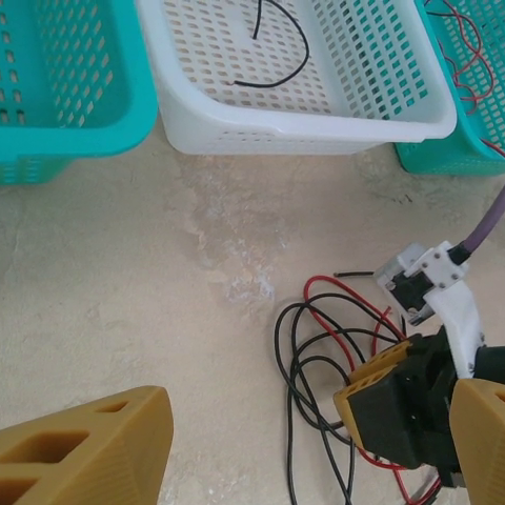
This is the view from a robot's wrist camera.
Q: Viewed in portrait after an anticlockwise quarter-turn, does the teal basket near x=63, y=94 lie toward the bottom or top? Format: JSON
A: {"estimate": "bottom"}
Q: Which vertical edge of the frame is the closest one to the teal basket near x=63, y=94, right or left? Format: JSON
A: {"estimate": "left"}
